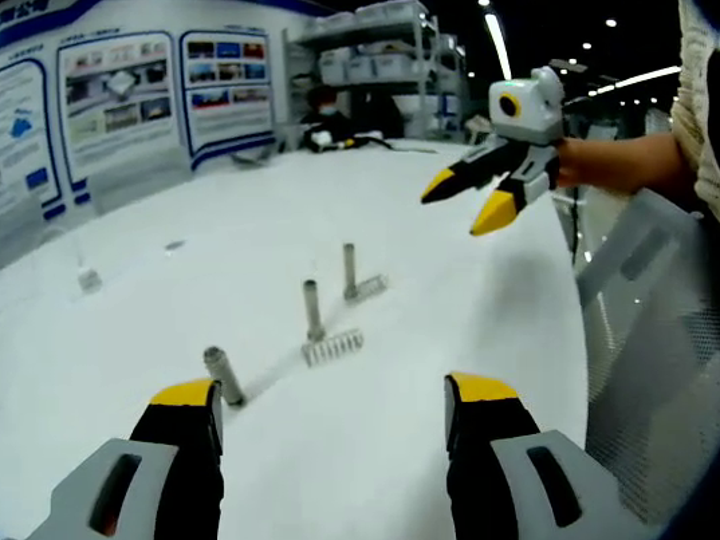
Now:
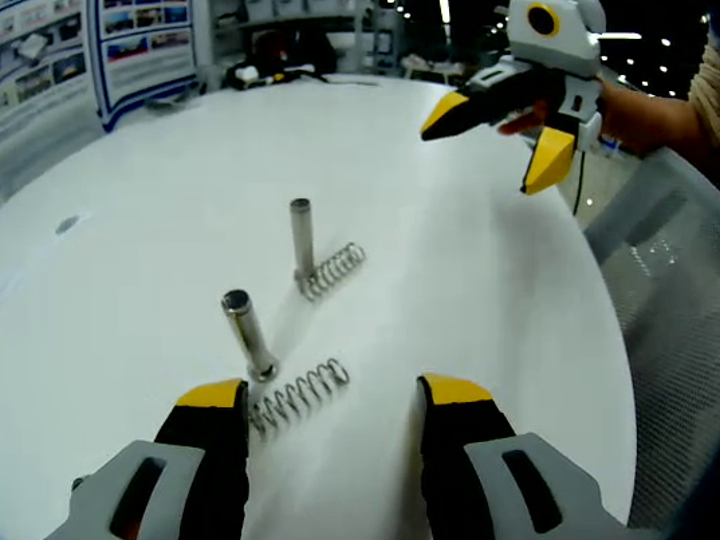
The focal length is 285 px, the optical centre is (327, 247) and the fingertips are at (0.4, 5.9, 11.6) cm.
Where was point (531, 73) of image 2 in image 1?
[508, 146]
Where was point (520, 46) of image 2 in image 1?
[499, 126]
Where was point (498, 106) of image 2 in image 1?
[481, 175]
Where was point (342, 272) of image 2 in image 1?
[372, 290]
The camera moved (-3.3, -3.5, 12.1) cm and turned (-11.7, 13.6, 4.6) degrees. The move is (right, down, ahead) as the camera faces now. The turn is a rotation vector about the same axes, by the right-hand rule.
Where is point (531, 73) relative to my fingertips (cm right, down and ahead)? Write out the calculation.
In image 1: (508, 146)
Lens distortion: too large to triangulate
Depth ≈ 14.7 cm
Right of the camera ≈ 15.9 cm
Down from the camera ≈ -13.6 cm
Offset = (right, down, depth) - fingertips = (15.9, -13.6, 14.7) - (0.4, 5.9, 11.6) = (15.5, -19.5, 3.1) cm
Between the fingers? no
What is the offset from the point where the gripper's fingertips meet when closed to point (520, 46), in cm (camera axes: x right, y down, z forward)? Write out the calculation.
In image 1: (499, 126)
Lens distortion: too large to triangulate
Depth ≈ 14.2 cm
Right of the camera ≈ 15.3 cm
Down from the camera ≈ -15.9 cm
Offset = (right, down, depth) - fingertips = (15.3, -15.9, 14.2) - (0.4, 5.9, 11.6) = (14.9, -21.8, 2.6) cm
Between the fingers? no
